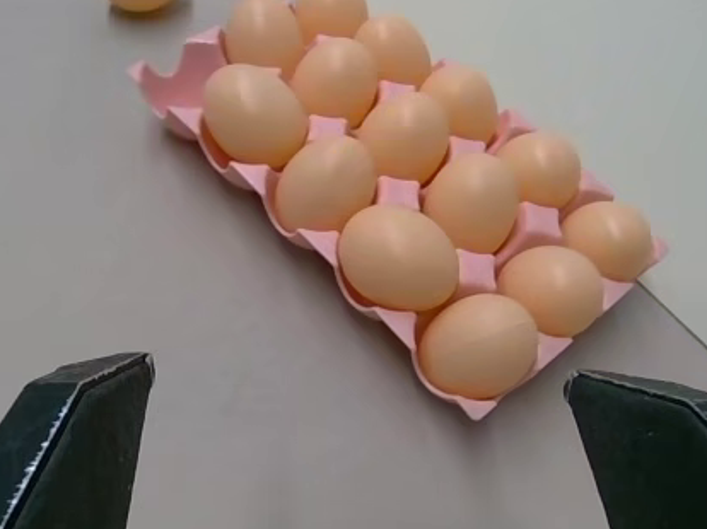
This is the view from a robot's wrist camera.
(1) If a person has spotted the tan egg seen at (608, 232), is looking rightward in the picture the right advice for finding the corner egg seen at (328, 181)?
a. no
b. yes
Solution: a
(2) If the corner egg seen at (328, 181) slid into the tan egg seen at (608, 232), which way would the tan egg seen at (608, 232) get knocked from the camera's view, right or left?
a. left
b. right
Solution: b
